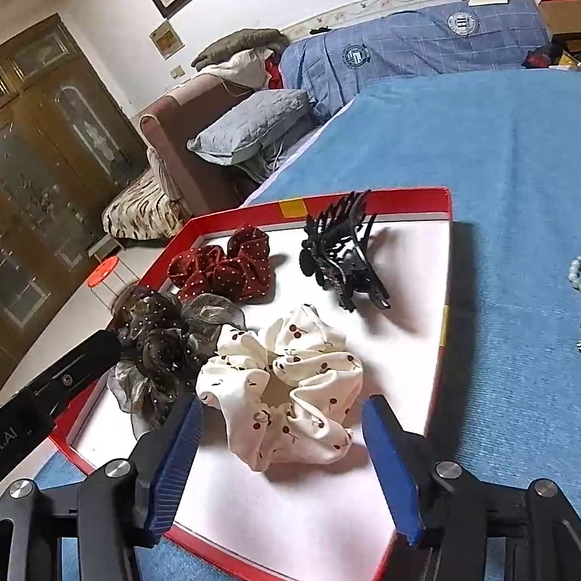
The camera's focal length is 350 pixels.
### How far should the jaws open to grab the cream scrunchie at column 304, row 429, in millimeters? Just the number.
67

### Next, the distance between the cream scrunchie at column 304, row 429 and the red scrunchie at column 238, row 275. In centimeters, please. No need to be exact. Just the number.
13

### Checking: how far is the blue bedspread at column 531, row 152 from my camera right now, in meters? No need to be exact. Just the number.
0.25

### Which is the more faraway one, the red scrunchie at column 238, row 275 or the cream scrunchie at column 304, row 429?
red scrunchie

